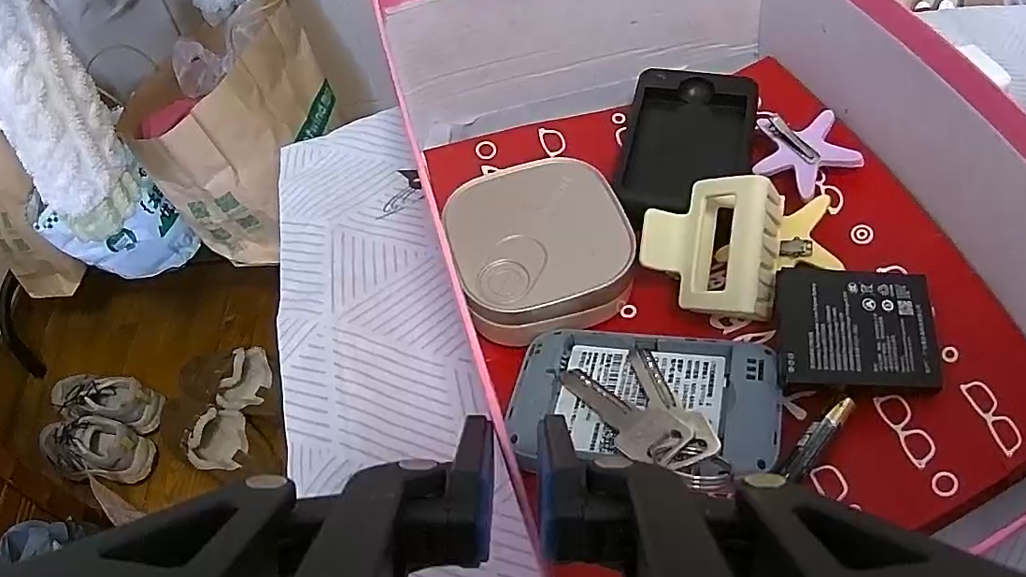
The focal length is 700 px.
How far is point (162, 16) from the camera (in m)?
1.08
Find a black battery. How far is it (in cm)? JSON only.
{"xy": [846, 330], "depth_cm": 23.5}
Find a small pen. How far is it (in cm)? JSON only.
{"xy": [815, 440], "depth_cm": 21.5}
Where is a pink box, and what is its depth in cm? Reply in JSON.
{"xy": [549, 31], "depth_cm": 32.9}
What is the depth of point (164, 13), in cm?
108.2
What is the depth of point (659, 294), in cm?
27.9
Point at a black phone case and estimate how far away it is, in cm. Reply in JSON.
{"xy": [690, 123], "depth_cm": 32.2}
